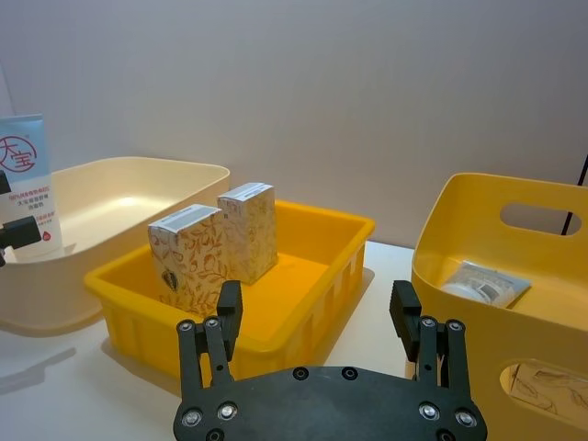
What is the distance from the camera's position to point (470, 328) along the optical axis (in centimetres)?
19.0

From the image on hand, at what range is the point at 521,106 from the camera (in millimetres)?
396

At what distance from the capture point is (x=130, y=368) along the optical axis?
293 millimetres

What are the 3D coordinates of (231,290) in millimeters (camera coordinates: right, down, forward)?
(-29, 32, 164)

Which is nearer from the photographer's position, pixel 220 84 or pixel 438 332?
pixel 438 332

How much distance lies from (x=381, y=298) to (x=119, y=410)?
26.3cm

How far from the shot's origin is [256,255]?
0.40 meters

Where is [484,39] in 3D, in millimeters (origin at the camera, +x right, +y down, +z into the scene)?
(204, -197, 387)

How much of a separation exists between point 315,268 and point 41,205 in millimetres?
320

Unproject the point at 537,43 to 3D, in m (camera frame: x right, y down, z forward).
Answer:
(0.251, -0.184, 0.371)

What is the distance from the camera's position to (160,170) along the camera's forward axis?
24.37 inches

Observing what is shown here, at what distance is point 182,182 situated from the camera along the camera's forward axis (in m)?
0.61

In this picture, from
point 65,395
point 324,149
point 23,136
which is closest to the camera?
point 65,395

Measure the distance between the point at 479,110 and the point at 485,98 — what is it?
0.55 inches

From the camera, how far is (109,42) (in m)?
0.58

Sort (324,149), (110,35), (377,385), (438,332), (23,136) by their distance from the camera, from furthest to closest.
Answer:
(110,35), (324,149), (23,136), (438,332), (377,385)

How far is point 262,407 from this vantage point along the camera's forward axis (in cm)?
10.8

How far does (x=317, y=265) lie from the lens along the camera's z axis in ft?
1.47

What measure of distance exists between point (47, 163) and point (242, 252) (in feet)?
0.80

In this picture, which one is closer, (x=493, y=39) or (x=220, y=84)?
(x=493, y=39)

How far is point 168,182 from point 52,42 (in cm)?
32.5

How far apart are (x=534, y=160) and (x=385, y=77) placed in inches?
7.75

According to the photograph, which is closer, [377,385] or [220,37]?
[377,385]
